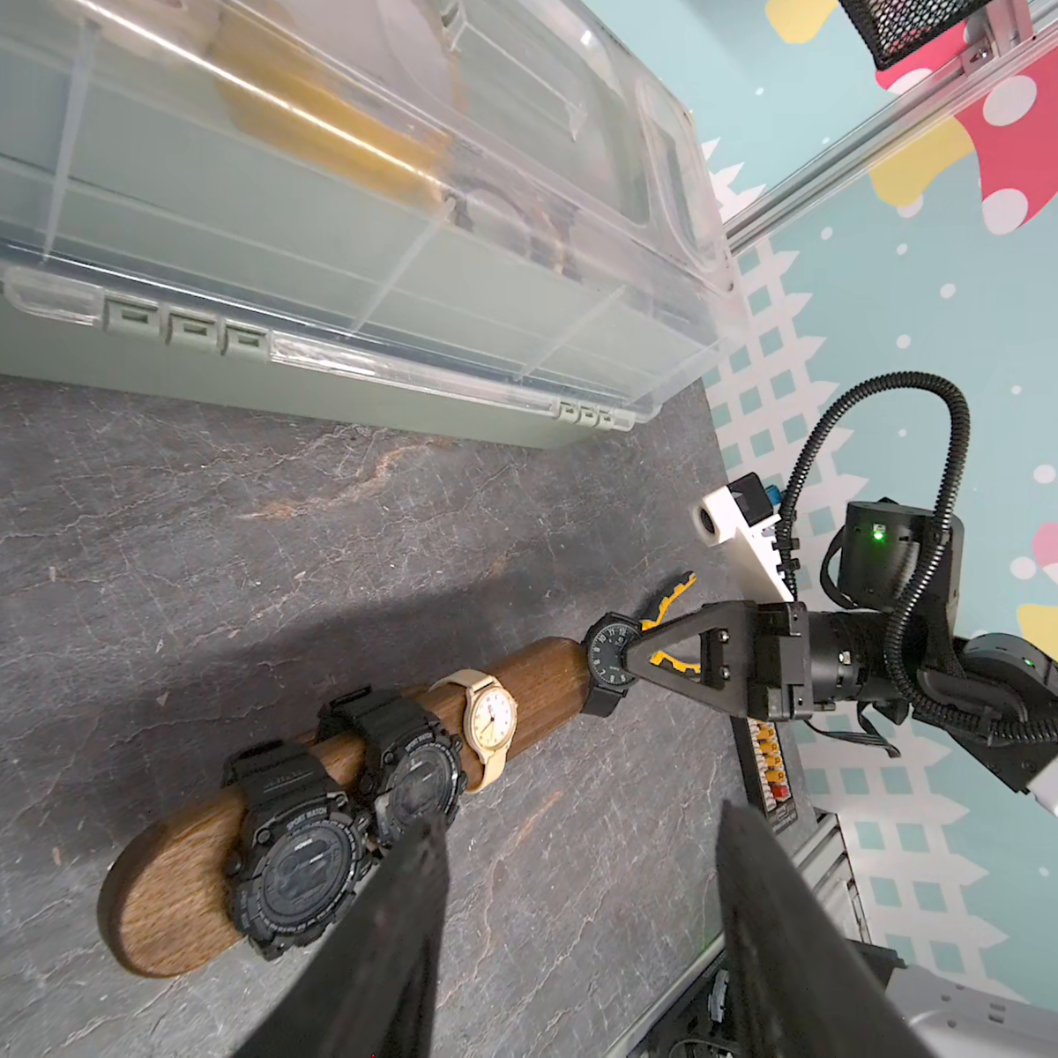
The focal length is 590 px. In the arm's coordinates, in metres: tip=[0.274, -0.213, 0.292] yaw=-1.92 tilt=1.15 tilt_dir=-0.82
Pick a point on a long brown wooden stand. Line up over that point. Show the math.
Long brown wooden stand: at (164, 920)
Where the gripper would land: (210, 849)
Error right in the picture ≈ -0.009 m
Error up in the picture ≈ -0.020 m
Picture right, in the arm's axes = (cos(yaw), sin(yaw)) = (cos(-1.92), sin(-1.92)) = (-0.342, -0.940)
Picture up, in the arm's axes = (-sin(yaw), cos(yaw)) = (0.940, -0.342)
Move = error right × picture right + error up × picture up = -0.009 × (-0.342, -0.940) + (-0.020) × (0.940, -0.342) = (-0.016, 0.015) m
Goal = tip + move = (0.274, -0.213) + (-0.016, 0.015) = (0.258, -0.198) m
Length of the move = √((-0.016)² + 0.015²) = 0.022 m
Lined up already (within 0.02 m)? 0.022 ≥ 0.02, so no
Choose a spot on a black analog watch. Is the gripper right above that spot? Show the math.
Black analog watch: at (616, 629)
Where the gripper would land: (210, 849)
Error right in the picture ≈ 0.210 m
Error up in the picture ≈ 0.119 m
Picture right, in the arm's axes = (cos(yaw), sin(yaw)) = (cos(-1.92), sin(-1.92)) = (-0.342, -0.940)
Picture up, in the arm's axes = (-sin(yaw), cos(yaw)) = (0.940, -0.342)
Move = error right × picture right + error up × picture up = 0.210 × (-0.342, -0.940) + 0.119 × (0.940, -0.342) = (0.040, -0.238) m
Goal = tip + move = (0.274, -0.213) + (0.040, -0.238) = (0.314, -0.451) m
Length of the move = √(0.040² + (-0.238)²) = 0.241 m
Lined up (within 0.02 m)? 0.241 ≥ 0.02, so no
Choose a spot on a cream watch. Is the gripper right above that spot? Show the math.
Cream watch: at (494, 711)
Where the gripper would land: (210, 849)
Error right in the picture ≈ 0.121 m
Error up in the picture ≈ 0.060 m
Picture right, in the arm's axes = (cos(yaw), sin(yaw)) = (cos(-1.92), sin(-1.92)) = (-0.342, -0.940)
Picture up, in the arm's axes = (-sin(yaw), cos(yaw)) = (0.940, -0.342)
Move = error right × picture right + error up × picture up = 0.121 × (-0.342, -0.940) + 0.060 × (0.940, -0.342) = (0.015, -0.134) m
Goal = tip + move = (0.274, -0.213) + (0.015, -0.134) = (0.289, -0.347) m
Length of the move = √(0.015² + (-0.134)²) = 0.135 m
Lined up (within 0.02 m)? 0.135 ≥ 0.02, so no
